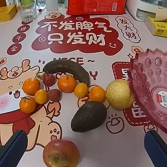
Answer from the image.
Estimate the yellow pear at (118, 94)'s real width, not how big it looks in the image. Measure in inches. Close to 2.2 in.
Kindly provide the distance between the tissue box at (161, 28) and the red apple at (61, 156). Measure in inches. The distance is about 24.3 in.
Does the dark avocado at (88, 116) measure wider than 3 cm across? Yes.
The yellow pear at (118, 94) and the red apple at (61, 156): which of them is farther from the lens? The yellow pear is further away.
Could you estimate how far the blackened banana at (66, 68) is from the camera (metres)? I'd estimate 0.375 m.
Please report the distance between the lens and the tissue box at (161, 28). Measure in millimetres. The depth is 516 mm.
